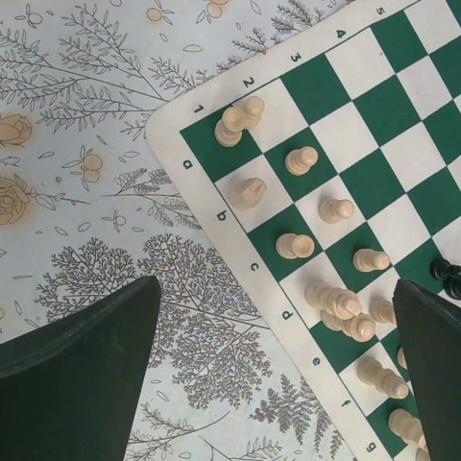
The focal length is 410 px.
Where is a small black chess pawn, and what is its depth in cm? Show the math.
Location: (445, 271)
Opposite edges: (430, 272), (460, 267)
Size in pixels = √((460 − 430)² + (272 − 267)²) = 30 px
Real size ≈ 2.1 cm
Depth = focal length × real size ÷ size in pixels = 410 × 2.1 ÷ 30 = 28.7 cm
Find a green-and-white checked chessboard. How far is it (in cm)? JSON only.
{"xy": [450, 119], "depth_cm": 30.1}
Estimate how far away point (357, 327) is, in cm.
22.8
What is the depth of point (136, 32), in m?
0.24
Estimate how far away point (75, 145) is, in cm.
23.3
